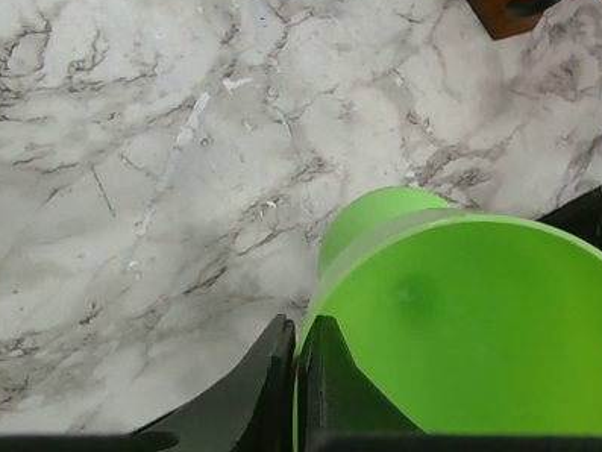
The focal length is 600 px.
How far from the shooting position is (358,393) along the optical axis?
0.300ft

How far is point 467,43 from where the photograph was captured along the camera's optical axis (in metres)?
0.461

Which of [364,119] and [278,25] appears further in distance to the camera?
[364,119]

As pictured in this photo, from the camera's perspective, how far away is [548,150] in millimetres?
530

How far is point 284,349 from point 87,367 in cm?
24.6

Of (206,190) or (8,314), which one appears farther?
(206,190)

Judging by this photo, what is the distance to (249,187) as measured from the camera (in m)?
0.371

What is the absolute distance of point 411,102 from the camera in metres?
0.436

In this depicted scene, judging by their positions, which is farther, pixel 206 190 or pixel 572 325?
pixel 206 190

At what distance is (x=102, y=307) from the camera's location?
0.330 m

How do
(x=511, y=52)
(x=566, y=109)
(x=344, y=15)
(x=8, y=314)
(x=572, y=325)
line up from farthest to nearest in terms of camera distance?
1. (x=566, y=109)
2. (x=511, y=52)
3. (x=344, y=15)
4. (x=8, y=314)
5. (x=572, y=325)

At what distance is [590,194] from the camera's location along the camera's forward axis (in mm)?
570

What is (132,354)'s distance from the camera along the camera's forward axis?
342 mm

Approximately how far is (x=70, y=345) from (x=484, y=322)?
0.233 meters

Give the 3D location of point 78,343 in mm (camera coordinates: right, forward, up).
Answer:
(-121, 325, -64)

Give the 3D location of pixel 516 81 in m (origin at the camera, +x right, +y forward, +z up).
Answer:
(0.181, 0.496, 0.122)

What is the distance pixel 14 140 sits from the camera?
0.982 feet

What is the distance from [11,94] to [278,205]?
0.528ft

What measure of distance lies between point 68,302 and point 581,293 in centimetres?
26.2

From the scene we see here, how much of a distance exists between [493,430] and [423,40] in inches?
13.14

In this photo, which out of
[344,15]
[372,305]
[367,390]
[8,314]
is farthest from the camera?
[344,15]

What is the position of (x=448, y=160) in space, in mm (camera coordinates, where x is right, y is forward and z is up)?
(115, 462, 51)

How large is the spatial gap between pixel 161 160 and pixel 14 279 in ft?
0.324
